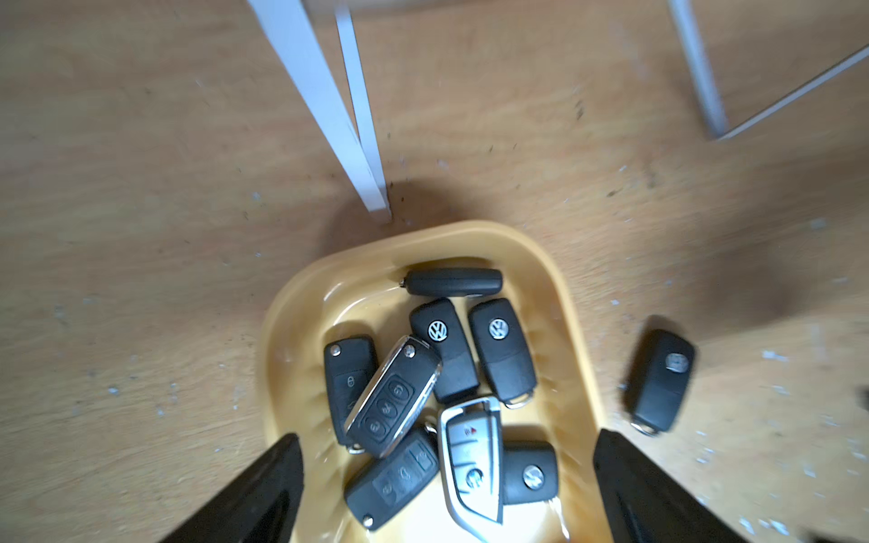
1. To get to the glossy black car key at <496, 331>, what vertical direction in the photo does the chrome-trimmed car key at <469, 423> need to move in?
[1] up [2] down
[1] up
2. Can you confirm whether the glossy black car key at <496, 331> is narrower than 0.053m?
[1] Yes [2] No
[1] Yes
